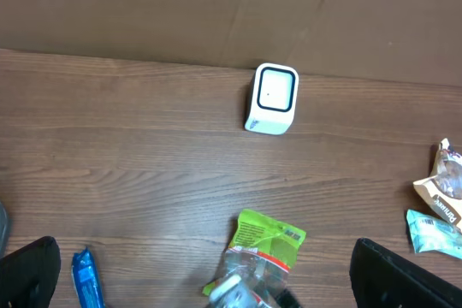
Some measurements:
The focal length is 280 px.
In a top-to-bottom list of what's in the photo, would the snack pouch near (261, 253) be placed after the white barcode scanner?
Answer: yes
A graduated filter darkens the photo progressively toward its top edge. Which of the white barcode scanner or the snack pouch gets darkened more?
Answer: the white barcode scanner
